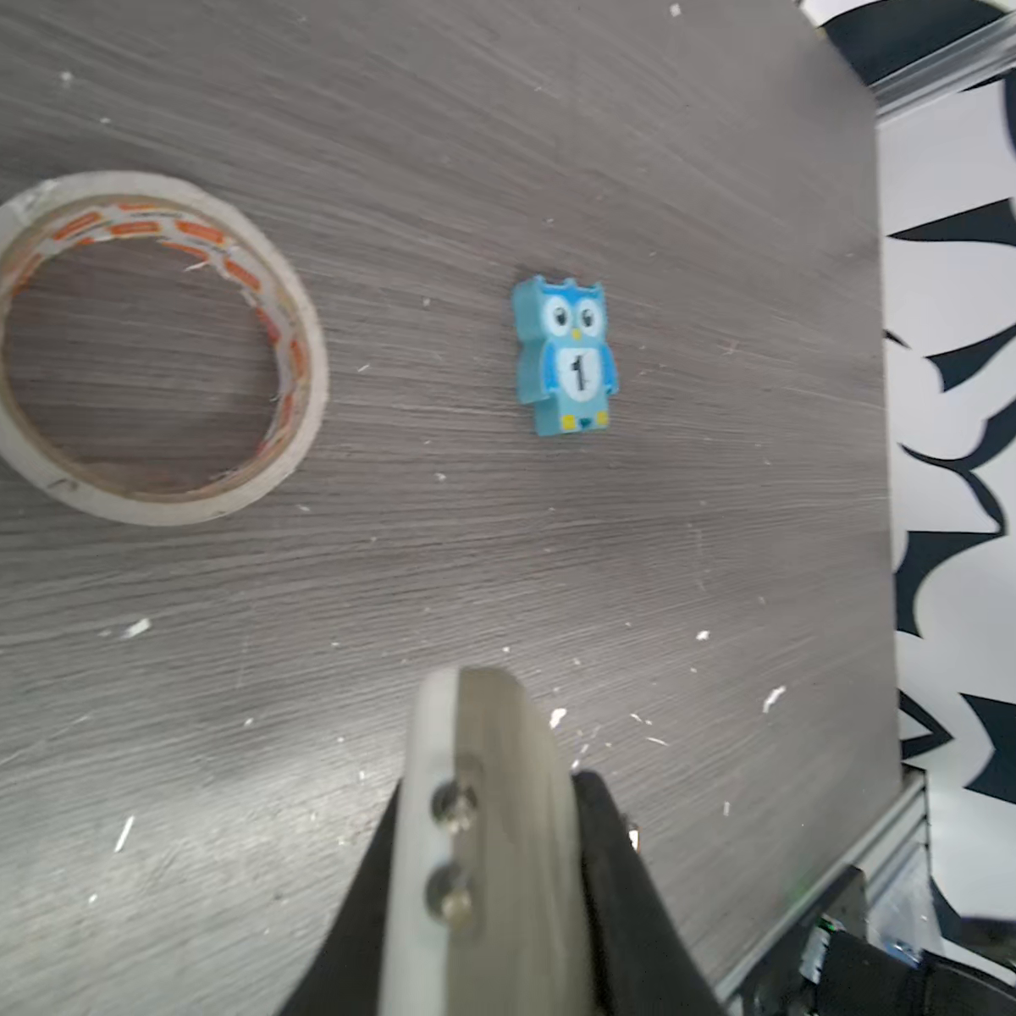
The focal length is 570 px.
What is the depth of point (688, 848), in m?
0.35
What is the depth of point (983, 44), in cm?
58.2
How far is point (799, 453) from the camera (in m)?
0.48
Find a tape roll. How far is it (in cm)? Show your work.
Pixel: (80, 209)
Edges: (138, 173), (138, 523)
Apparent size = 523 − 173 = 350 px
Real size ≈ 9.0 cm
Distance from the camera = focal length × real size / apparent size = 570 × 9.0 / 350 = 14.7 cm
